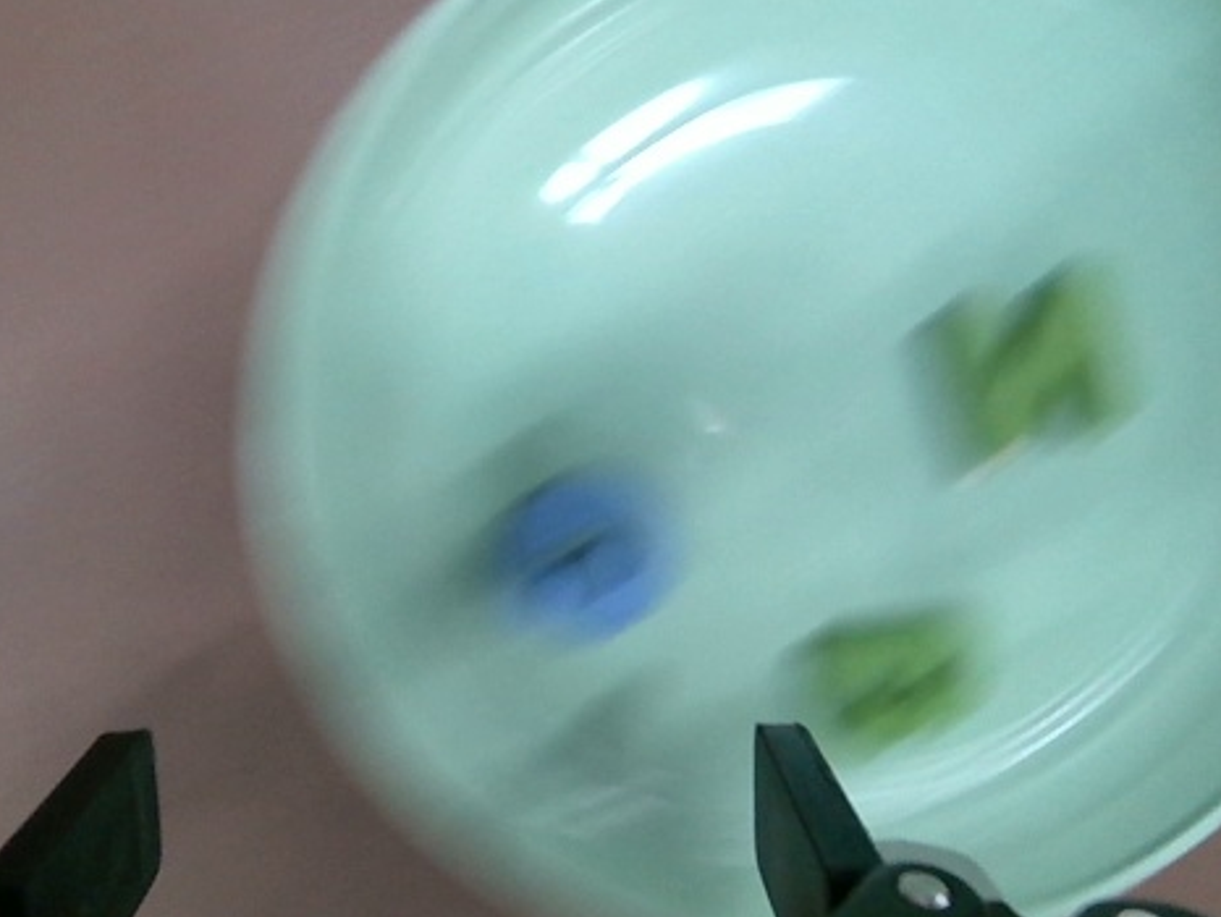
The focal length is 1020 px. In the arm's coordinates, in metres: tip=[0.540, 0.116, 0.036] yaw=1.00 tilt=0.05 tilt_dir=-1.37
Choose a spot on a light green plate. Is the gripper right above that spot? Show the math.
Light green plate: at (839, 72)
Spot straight below the gripper: (468, 670)
Offset right in the picture ≈ 0.067 m
Offset up in the picture ≈ 0.110 m
Picture right, in the arm's axes = (cos(yaw), sin(yaw)) = (cos(1.00), sin(1.00)) = (0.540, 0.841)
Picture up, in the arm's axes = (-sin(yaw), cos(yaw)) = (-0.841, 0.540)
Move = offset right * picture right + offset up * picture up = 0.067 * (0.540, 0.841) + 0.110 * (-0.841, 0.540) = (-0.056, 0.116) m
Target = tip + move = (0.540, 0.116) + (-0.056, 0.116) = (0.484, 0.232) m
Length of the move = sqrt((-0.056)^2 + 0.116^2) = 0.129 m
Lined up (within 0.02 m)? 0.129 >= 0.02, so no
